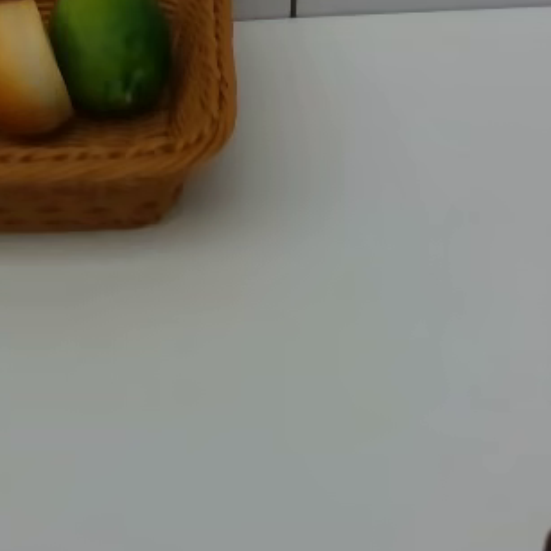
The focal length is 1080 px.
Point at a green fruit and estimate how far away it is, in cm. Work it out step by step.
Location: (112, 42)
Edge pixels: (52, 43), (171, 43)
Size in the image = 171 − 52 = 119 px
Real size ≈ 6.0 cm
Depth = focal length × real size ÷ size in the image = 1080 × 6.0 ÷ 119 = 54.5 cm
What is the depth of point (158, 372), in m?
0.452
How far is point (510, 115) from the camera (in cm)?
55.0
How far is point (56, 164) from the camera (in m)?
0.459
